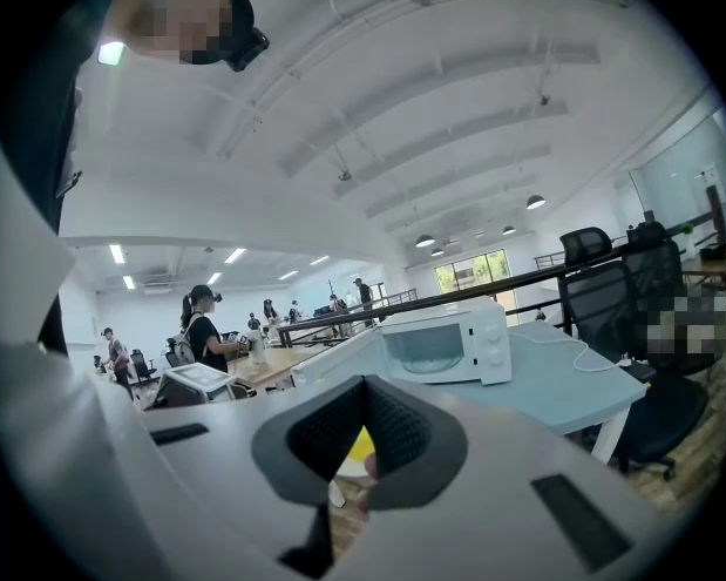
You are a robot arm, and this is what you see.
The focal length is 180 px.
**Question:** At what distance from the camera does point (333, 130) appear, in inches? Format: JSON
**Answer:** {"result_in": 83.1}

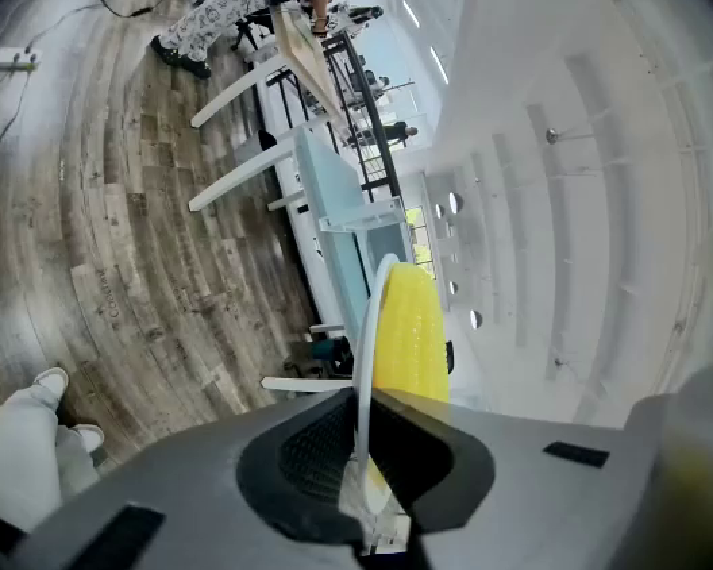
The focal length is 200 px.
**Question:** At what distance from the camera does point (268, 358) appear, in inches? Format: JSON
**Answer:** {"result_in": 48.9}

